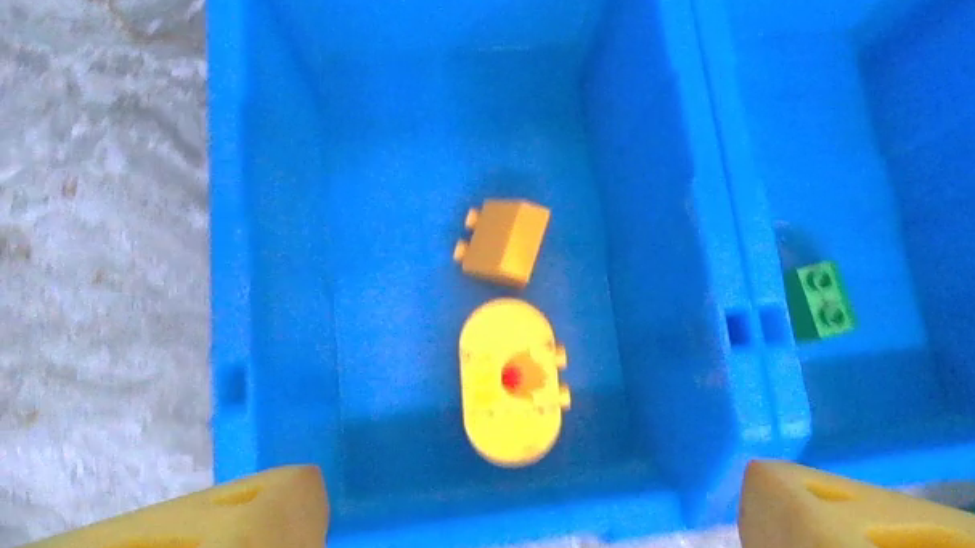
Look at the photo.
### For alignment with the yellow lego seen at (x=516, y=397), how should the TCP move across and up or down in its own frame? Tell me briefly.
Shift 0.5 centimeters left and 8.4 centimeters down.

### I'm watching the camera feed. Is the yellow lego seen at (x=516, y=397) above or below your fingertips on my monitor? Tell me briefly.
The yellow lego seen at (x=516, y=397) appears above the fingertips in the camera image.

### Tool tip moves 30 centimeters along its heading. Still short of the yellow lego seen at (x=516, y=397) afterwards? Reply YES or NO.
NO

